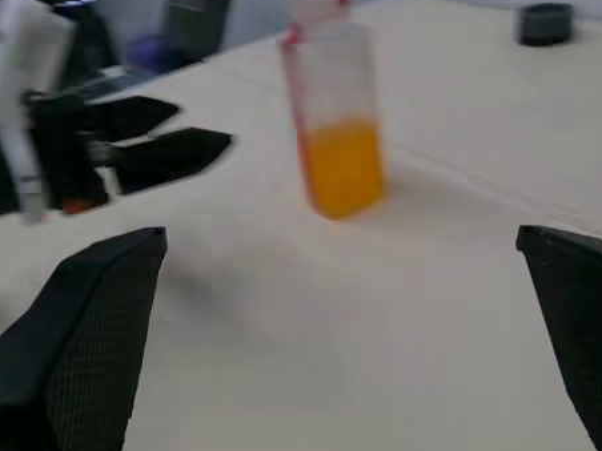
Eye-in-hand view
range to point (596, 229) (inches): 13.7
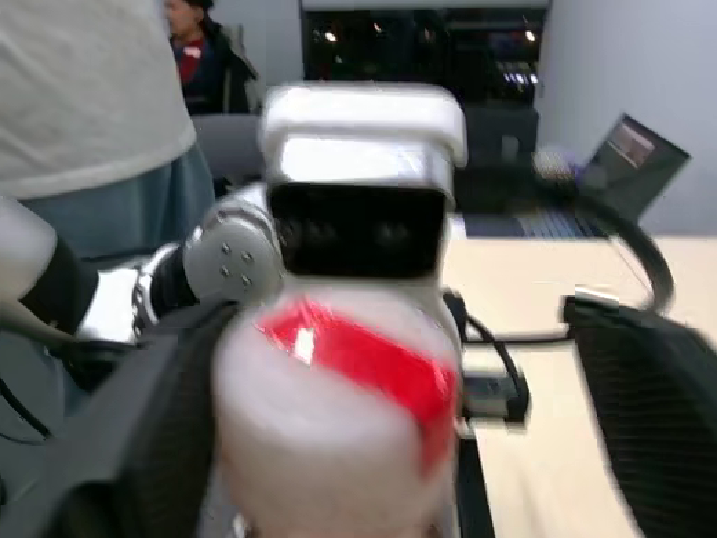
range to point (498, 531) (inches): 13.4
